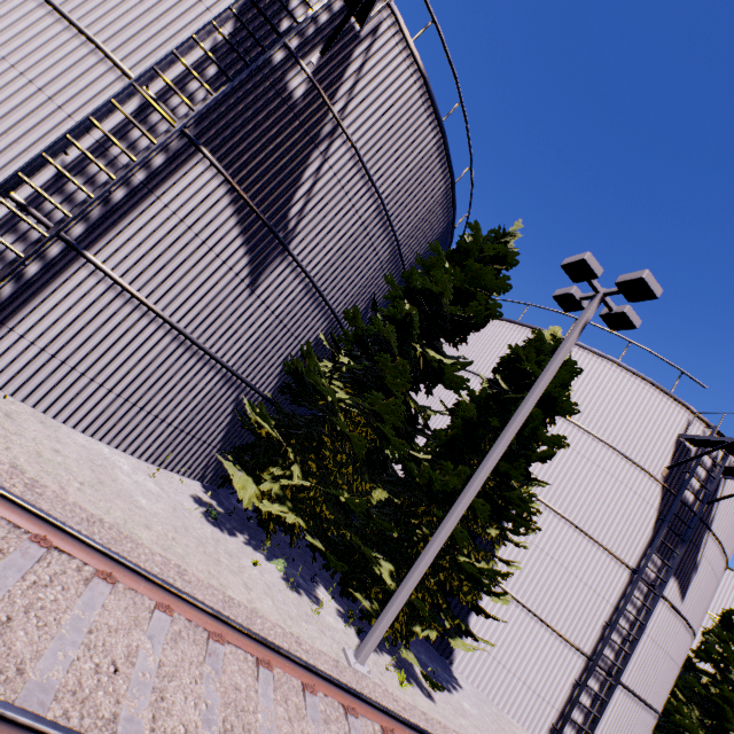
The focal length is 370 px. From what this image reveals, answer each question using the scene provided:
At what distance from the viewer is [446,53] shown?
10.2 metres

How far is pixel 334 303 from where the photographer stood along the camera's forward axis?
10.6 m

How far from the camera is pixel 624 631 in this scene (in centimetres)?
1197

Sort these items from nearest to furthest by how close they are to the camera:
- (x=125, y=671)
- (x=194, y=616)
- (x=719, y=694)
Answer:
(x=125, y=671), (x=194, y=616), (x=719, y=694)

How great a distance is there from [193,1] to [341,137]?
3704 mm

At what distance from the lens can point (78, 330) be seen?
7.03 m

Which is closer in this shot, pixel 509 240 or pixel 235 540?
pixel 235 540

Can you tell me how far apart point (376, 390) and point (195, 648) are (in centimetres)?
796

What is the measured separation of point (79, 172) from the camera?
22.1ft

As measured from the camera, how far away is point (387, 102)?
31.3 ft

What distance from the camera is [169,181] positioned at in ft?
24.2

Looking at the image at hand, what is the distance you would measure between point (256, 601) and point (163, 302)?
6097 mm

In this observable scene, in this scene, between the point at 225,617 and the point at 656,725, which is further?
the point at 656,725

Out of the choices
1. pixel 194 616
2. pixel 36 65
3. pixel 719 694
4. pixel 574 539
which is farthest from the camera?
pixel 719 694

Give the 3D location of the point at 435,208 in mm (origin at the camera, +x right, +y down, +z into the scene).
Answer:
(2272, -5288, 12219)

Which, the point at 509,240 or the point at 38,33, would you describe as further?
the point at 509,240

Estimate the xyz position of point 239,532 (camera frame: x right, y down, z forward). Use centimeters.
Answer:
(-302, 391, 866)

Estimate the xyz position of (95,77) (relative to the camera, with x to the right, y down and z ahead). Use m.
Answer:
(-5.03, -5.38, 6.81)

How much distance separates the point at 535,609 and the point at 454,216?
13.5 meters

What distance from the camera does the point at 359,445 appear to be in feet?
27.8

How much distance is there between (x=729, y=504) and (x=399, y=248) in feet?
51.3

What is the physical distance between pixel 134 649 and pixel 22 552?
1.50 metres

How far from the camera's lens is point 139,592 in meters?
4.39
